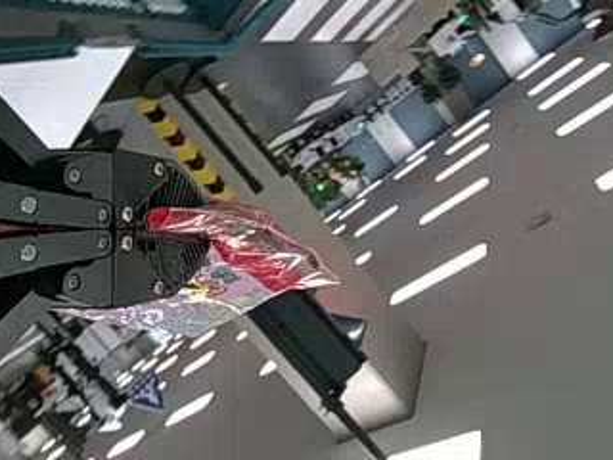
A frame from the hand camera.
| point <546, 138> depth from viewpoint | 224.2in |
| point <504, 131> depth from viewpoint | 316.0in |
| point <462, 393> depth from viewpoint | 102.4in |
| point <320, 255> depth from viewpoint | 120.6in |
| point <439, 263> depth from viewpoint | 184.5in |
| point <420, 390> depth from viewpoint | 116.4in |
